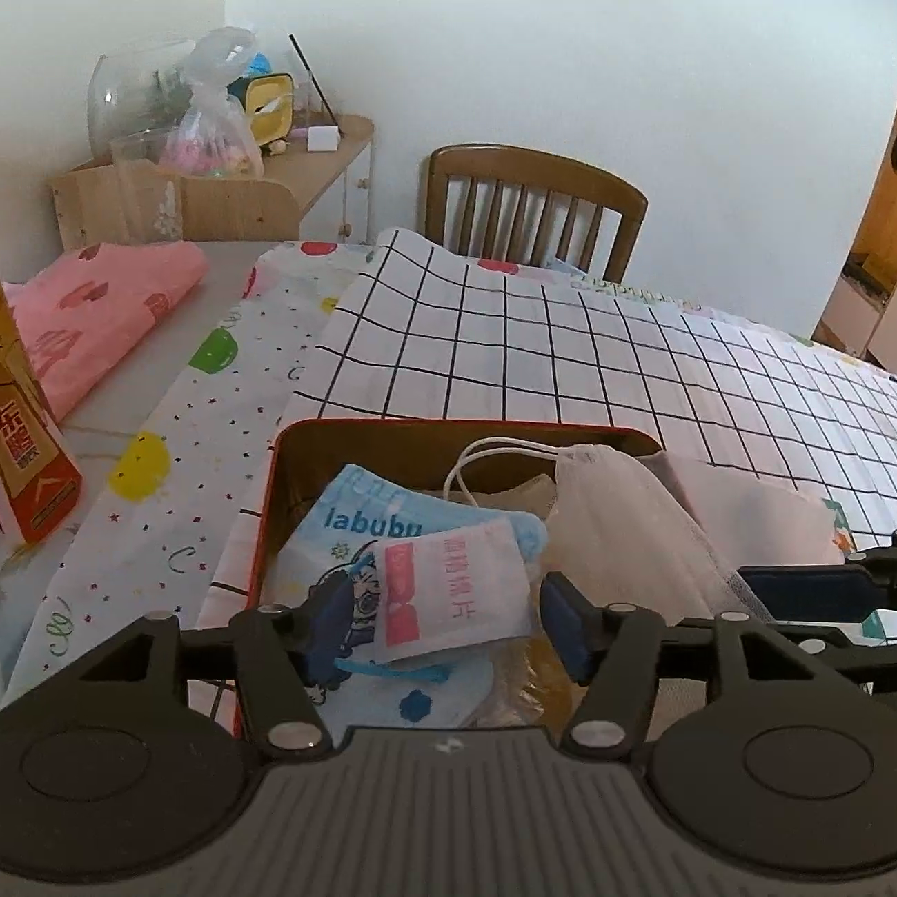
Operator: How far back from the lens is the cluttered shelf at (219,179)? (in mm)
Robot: 462 millimetres
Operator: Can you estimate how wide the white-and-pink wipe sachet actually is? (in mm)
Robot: 45 millimetres
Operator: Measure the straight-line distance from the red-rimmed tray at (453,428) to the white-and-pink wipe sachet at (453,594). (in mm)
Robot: 98 millimetres
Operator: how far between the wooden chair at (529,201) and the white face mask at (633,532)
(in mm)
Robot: 1016 millimetres
